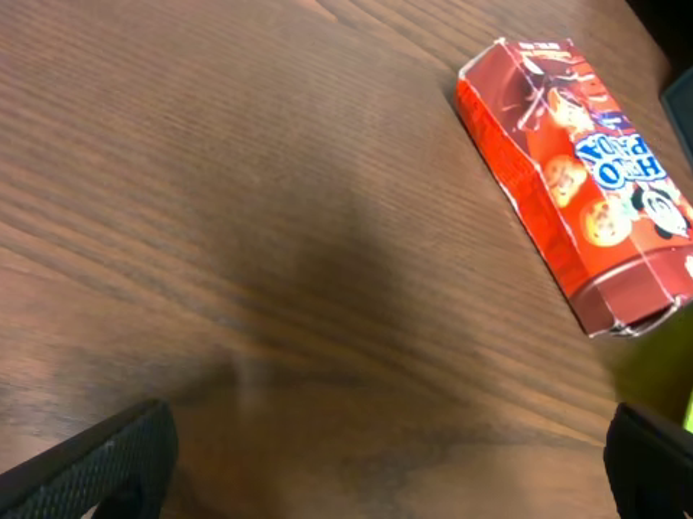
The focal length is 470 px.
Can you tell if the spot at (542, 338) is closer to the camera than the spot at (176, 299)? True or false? false
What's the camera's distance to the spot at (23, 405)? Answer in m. 0.149 m
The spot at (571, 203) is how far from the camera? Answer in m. 0.199 m
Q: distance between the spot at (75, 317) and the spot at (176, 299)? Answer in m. 0.031 m
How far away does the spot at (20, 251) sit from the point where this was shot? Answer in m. 0.167 m
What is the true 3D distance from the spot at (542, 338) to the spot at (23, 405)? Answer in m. 0.194 m
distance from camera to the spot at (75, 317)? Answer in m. 0.162 m
